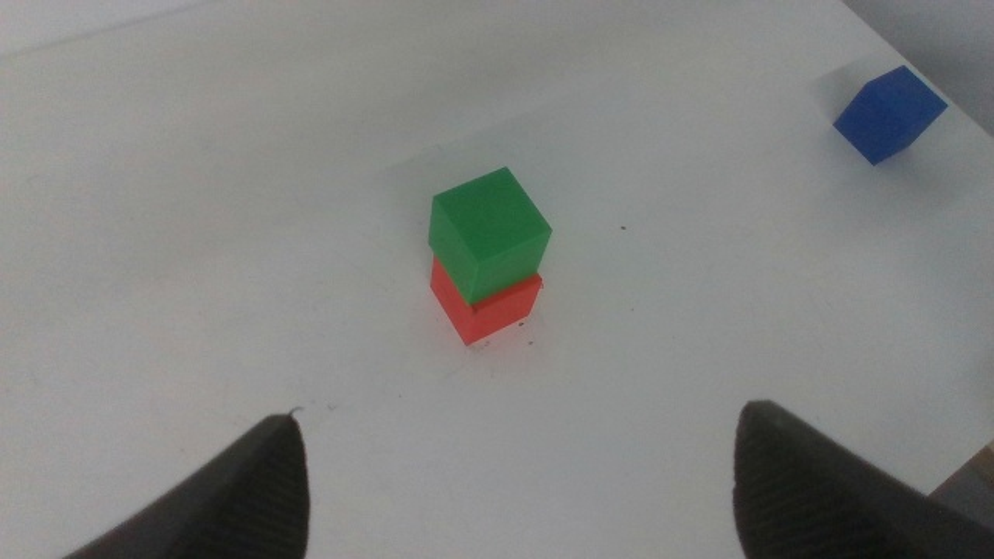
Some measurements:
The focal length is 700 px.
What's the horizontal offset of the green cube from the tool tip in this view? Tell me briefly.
Probably 0.8 cm left.
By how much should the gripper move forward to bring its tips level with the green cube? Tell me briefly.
26.4 cm or so.
